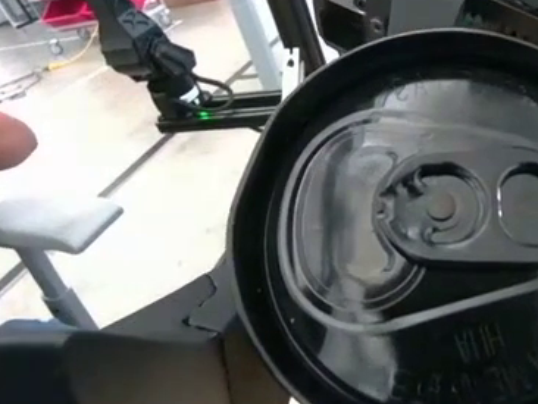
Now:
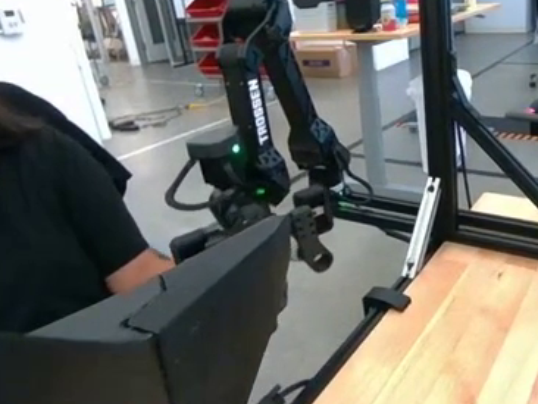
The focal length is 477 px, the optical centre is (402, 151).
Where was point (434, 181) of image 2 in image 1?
[292, 53]
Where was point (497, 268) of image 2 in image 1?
hidden
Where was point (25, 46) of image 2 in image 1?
out of view
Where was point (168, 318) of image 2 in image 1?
on the gripper
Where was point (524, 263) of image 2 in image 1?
hidden
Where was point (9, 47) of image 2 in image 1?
out of view
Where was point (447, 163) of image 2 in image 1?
[300, 26]
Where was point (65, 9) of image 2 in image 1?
out of view
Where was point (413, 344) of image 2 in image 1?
hidden
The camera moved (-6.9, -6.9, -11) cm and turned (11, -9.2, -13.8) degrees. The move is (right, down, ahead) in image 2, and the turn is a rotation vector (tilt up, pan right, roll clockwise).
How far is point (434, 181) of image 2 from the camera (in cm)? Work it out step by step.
Match in image 1: (292, 53)
Lens distortion: small
Without the rotation = (292, 53) rotated by (-11, 9.2, 13.8) degrees = (386, 133)
Parallax in x = 386 - 434 = -48 px
Pixels from centre = 386 - 402 = -16 px
Depth = (focal length * move right - pixels from centre * move ahead) / parallax = (477 * (-6.9) - (-16) * (-11)) / (-48) = (-3291.3 - 176) / (-48) = -3467.3 / (-48) = 72.2 cm
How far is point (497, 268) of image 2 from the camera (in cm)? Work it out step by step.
Match in image 1: hidden, so can't triangulate
Depth by eye ≈ 67.6 cm
